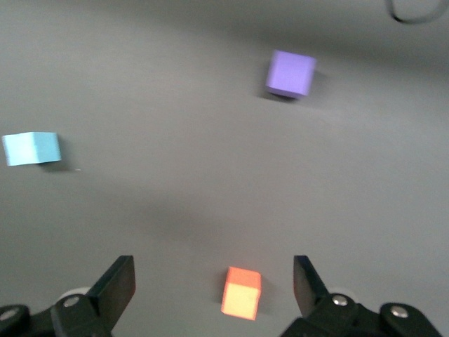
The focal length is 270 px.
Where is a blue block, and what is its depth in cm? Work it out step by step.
Pixel: (31, 147)
Edges: (29, 132), (33, 164)
Size in pixels = √((33 − 29)² + (164 − 132)²) = 32 px
True size ≈ 6.1 cm
Distance = focal length × true size / size in pixels = 270 × 6.1 / 32 = 51.5 cm
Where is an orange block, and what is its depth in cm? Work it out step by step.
Pixel: (242, 292)
Edges: (237, 316), (247, 270)
Size in pixels = √((247 − 237)² + (316 − 270)²) = 47 px
True size ≈ 8.6 cm
Distance = focal length × true size / size in pixels = 270 × 8.6 / 47 = 49.4 cm
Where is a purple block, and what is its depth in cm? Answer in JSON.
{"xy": [290, 72], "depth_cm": 44.7}
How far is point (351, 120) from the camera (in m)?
0.500
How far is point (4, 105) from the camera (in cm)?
56.7
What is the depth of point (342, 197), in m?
0.518
